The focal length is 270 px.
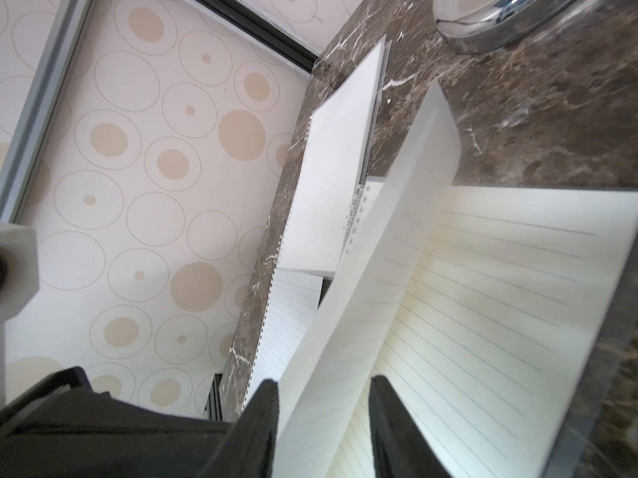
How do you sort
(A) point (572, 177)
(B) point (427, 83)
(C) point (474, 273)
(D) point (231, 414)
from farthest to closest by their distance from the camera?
(D) point (231, 414)
(B) point (427, 83)
(C) point (474, 273)
(A) point (572, 177)

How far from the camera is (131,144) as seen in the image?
53.1cm

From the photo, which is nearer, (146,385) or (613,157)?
(613,157)

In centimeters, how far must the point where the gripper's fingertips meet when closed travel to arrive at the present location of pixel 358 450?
12.2

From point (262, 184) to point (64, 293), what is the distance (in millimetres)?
425

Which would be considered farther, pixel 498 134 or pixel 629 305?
pixel 498 134

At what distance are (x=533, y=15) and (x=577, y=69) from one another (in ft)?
0.15

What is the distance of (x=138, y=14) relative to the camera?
52.0 cm

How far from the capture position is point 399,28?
0.29 m

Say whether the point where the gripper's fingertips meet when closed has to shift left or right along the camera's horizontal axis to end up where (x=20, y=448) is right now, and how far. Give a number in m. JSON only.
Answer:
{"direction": "left", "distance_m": 0.102}

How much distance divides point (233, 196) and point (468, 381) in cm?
57.9

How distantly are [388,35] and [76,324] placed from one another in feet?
2.27

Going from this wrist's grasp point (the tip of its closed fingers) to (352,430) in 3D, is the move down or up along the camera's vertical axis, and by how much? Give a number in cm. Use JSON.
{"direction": "down", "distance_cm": 7.7}

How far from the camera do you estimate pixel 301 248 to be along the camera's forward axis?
356 mm

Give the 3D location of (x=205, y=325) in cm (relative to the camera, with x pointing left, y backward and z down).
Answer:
(25.6, -61.3, 18.4)

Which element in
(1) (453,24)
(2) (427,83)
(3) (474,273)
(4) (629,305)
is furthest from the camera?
(2) (427,83)

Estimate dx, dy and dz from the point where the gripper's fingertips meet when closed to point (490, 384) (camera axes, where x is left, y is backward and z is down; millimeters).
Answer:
(-76, -25, 12)

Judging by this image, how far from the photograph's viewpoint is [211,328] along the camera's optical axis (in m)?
0.62

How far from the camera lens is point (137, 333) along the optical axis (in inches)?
22.00

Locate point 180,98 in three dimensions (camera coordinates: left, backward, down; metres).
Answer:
(0.288, -0.559, -0.274)

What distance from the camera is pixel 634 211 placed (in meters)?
0.10

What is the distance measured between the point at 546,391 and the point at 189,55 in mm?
715

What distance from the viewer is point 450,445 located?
130 mm

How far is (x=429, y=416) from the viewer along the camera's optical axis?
14.3 cm

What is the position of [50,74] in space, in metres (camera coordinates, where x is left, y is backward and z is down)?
(0.447, -0.450, -0.256)

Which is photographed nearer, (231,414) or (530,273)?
(530,273)

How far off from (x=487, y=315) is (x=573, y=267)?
39mm
